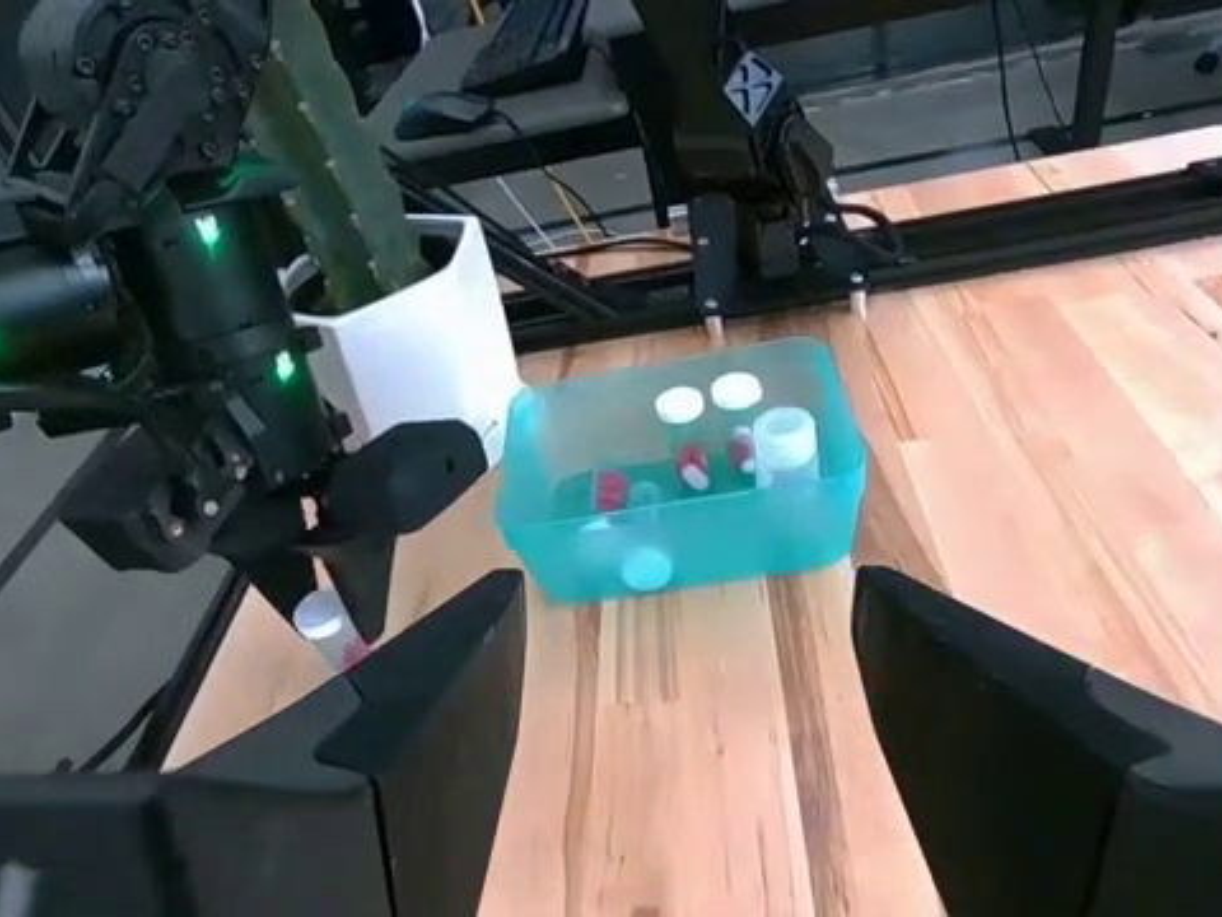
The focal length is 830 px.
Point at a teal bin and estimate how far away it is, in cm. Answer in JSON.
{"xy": [739, 531], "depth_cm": 40.2}
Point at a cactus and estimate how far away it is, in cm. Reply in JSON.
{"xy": [309, 131], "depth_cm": 43.4}
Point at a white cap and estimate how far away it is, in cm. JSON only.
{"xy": [683, 398], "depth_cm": 46.2}
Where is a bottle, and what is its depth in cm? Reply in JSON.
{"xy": [327, 625], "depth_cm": 38.3}
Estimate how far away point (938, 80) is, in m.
3.154
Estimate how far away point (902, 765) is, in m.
0.091
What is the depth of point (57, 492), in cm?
229.6
